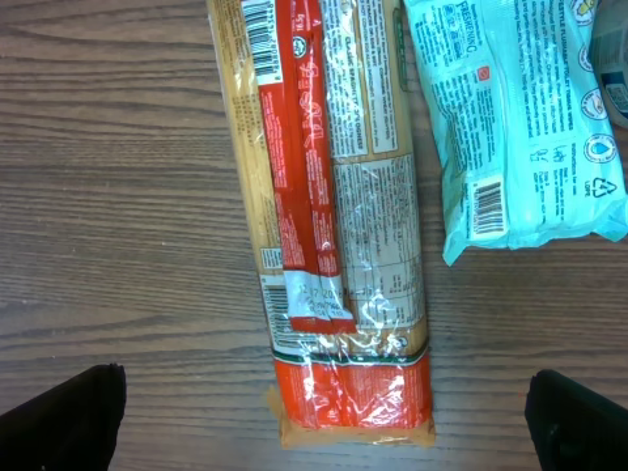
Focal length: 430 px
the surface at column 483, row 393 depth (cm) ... 23.6
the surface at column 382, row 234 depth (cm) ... 18.7
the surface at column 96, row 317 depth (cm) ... 27.0
